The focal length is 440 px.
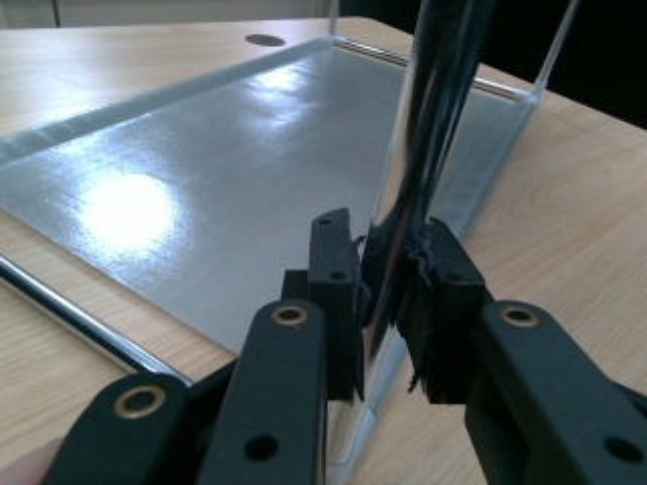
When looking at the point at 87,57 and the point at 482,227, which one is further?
the point at 87,57

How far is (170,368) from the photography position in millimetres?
170

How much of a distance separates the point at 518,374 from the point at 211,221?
0.682 ft

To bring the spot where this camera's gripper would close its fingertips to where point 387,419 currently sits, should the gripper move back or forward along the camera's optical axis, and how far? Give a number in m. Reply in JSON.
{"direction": "forward", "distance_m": 0.054}

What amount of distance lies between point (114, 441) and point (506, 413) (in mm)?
56

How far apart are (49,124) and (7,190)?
0.082 metres

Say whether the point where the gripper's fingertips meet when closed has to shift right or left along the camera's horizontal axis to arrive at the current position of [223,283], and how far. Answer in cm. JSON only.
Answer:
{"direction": "left", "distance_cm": 5.9}

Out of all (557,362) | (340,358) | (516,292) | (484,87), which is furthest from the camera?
(484,87)

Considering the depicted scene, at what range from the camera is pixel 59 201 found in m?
0.243

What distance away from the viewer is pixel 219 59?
45.9cm

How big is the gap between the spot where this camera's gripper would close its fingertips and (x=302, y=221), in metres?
0.147

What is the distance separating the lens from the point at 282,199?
10.71 inches

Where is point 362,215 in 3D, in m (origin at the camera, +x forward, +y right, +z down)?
(0.269, 0.024, -0.017)

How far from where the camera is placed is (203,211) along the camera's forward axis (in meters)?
0.252

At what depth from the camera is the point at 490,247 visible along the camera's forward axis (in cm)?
25.9

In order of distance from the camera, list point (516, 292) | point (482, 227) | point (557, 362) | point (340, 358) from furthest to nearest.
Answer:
1. point (482, 227)
2. point (516, 292)
3. point (340, 358)
4. point (557, 362)

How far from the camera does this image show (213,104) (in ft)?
1.212

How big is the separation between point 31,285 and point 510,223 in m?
0.268

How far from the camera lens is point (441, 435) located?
163mm

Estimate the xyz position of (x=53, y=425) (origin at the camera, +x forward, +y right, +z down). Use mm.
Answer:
(149, -91, 62)

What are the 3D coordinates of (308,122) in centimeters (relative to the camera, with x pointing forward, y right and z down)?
(36.5, -1.2, -10.0)

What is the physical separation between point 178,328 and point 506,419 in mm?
149

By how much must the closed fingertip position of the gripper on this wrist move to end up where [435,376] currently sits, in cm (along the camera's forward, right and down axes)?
(-2.8, 1.0, 2.4)

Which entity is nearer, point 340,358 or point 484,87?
point 340,358

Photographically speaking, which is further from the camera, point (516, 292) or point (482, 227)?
point (482, 227)

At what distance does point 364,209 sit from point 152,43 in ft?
1.141

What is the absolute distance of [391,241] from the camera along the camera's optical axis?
3.47 inches
